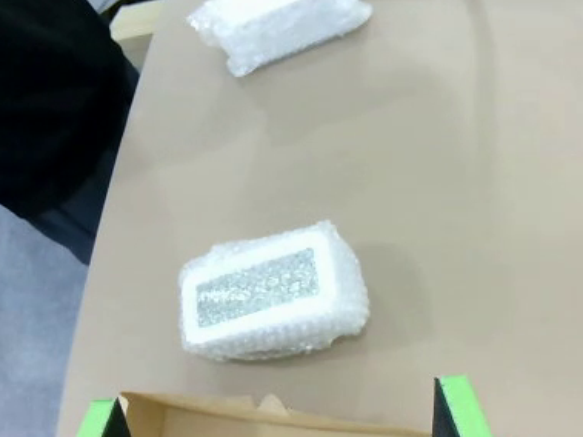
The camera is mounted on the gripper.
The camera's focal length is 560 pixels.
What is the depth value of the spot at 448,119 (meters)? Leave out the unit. 0.53
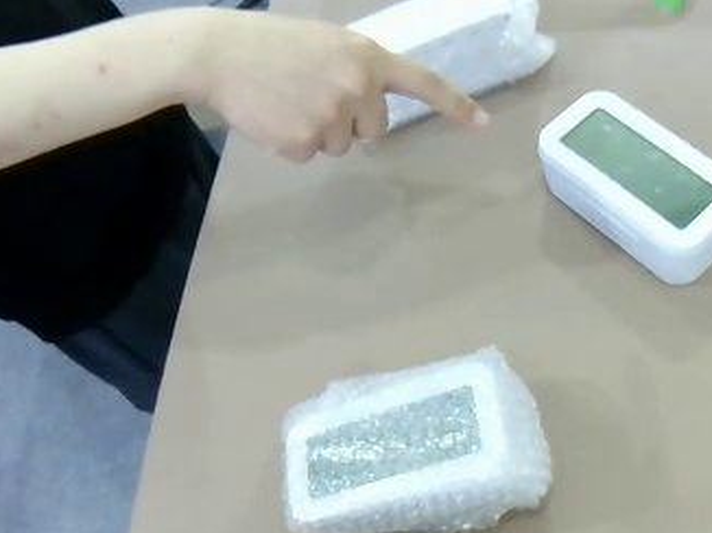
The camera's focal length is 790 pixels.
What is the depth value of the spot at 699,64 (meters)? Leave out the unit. 0.57
